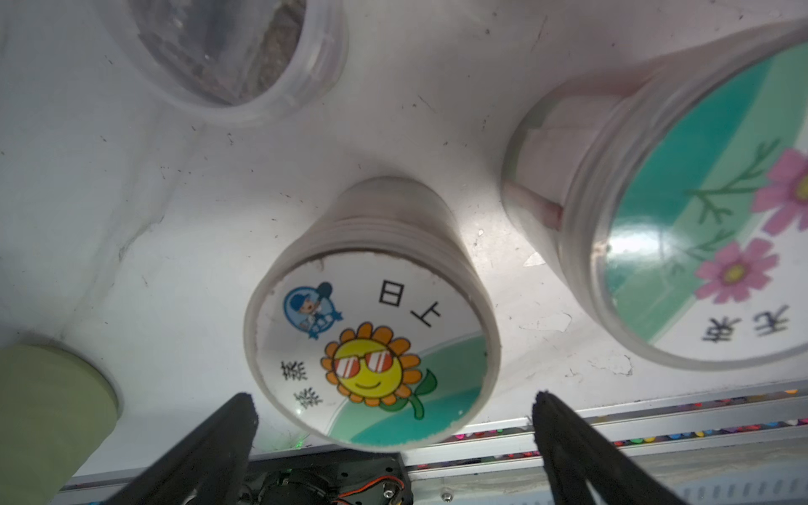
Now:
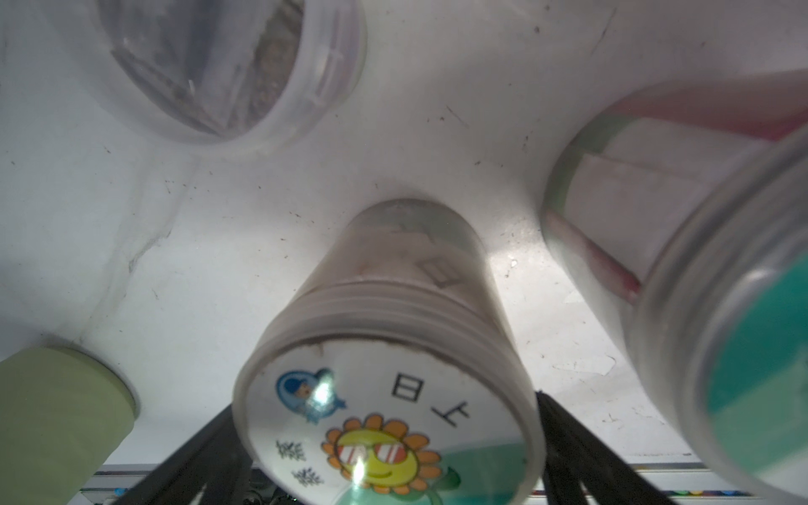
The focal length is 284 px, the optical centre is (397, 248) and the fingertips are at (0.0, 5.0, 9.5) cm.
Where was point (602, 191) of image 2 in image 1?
[540, 152]
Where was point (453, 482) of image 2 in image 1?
[430, 385]
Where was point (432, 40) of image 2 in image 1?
[404, 38]
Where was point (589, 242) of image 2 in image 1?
[532, 193]
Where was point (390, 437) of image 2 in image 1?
[378, 345]
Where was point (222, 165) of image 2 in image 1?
[219, 148]
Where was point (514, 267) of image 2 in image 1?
[481, 235]
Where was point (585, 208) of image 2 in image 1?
[529, 168]
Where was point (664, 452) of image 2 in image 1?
[619, 401]
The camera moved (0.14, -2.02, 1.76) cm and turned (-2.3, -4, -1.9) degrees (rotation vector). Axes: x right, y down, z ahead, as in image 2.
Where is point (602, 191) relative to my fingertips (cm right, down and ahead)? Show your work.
Same point in image 1: (540, 152)
Lens distortion: small, but non-square pixels can throw off triangulation
Estimated depth ~ 8.5 cm
Right of the camera = (x - centre x) * depth / focal length = (602 - 397) * 8.5 / 284 = 6.1 cm
Down from the camera = (y - centre y) * depth / focal length = (191 - 248) * 8.5 / 284 = -1.7 cm
Offset = (right, down, depth) - fingertips = (6.1, -1.7, 8.5) - (0.0, 5.0, 9.5) = (6.1, -6.7, -1.0) cm
Between the fingers? no
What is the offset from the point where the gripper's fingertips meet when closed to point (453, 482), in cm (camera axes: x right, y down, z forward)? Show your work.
Same point in image 1: (430, 385)
Lens distortion: small
Corrected for the turn = (430, 385) rotated by (2.3, 4, 1.9) degrees = (445, 374)
Parallax in y = 374 - 482 = -108 px
Pixels from centre = 374 - 248 = 126 px
Depth = (focal length * move down - pixels from centre * move ahead) / parallax = (284 * (-2.02) - 126 * 1.76) / (-108) = (-573.68 - 221.76) / (-108) = -795.44 / (-108) = 7.4 cm
Right of the camera ~ 1.4 cm
Down from the camera ~ 5.7 cm
Offset = (right, down, depth) - fingertips = (1.4, 5.7, 7.4) - (0.0, 5.0, 9.5) = (1.4, 0.7, -2.1) cm
Between the fingers? yes
